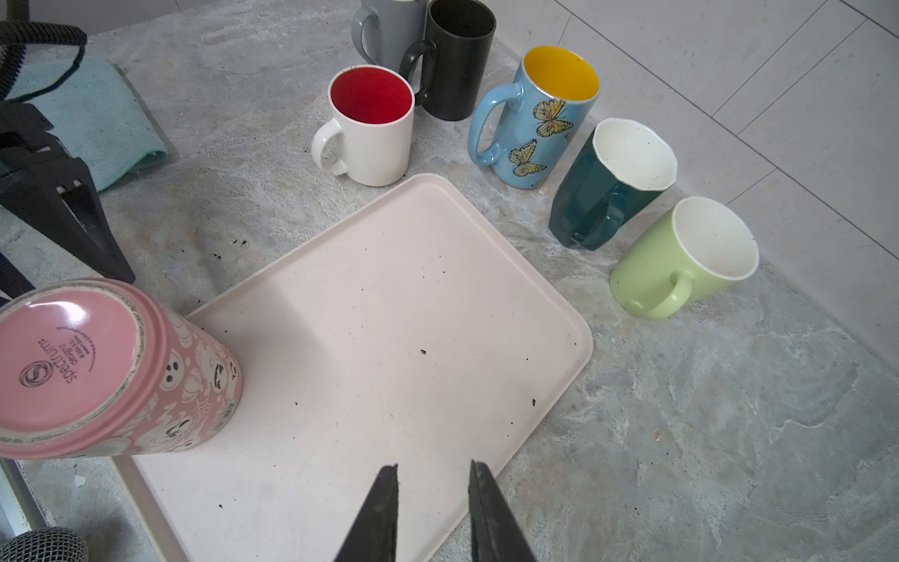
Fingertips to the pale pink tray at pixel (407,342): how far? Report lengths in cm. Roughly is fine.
roughly 21 centimeters
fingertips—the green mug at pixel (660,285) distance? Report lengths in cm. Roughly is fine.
roughly 31 centimeters
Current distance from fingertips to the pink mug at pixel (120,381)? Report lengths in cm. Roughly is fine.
roughly 17 centimeters
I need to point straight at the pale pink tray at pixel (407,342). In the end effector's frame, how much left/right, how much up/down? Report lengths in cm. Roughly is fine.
left by 2 centimeters / down by 8 centimeters
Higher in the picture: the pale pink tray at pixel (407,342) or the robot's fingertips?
the pale pink tray at pixel (407,342)
